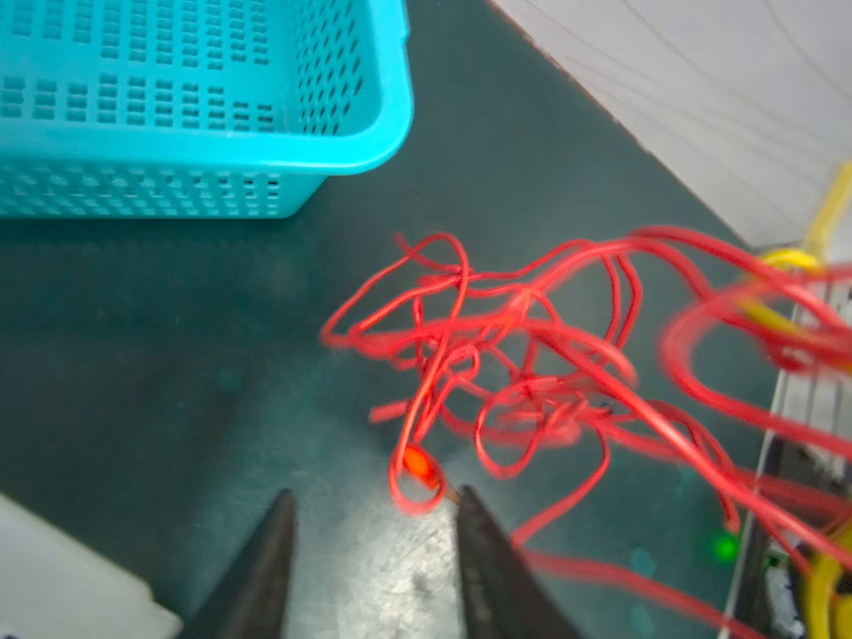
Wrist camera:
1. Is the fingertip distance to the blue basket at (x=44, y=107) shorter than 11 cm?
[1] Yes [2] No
2
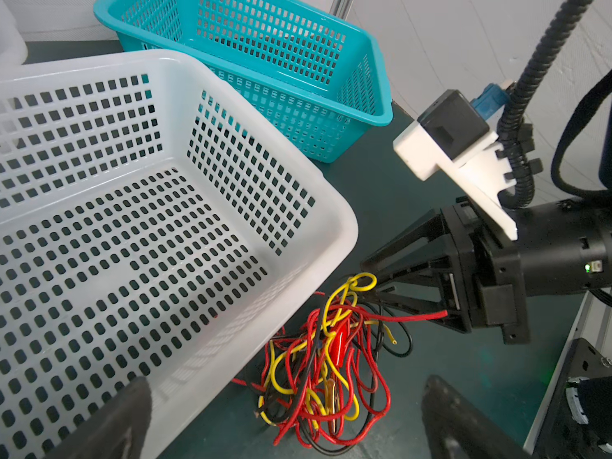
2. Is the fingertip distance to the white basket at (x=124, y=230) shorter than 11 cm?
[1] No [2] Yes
1
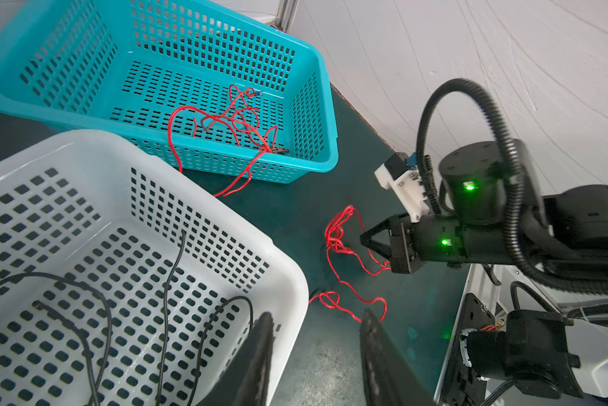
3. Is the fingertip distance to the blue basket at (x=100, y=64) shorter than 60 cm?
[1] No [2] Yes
2
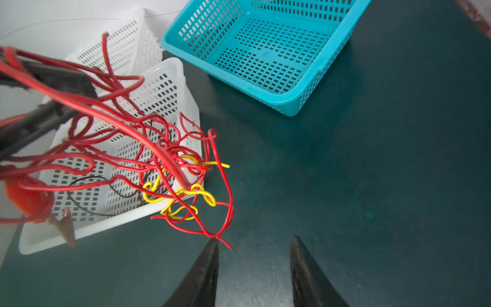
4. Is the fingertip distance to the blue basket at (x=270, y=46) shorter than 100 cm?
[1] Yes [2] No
1
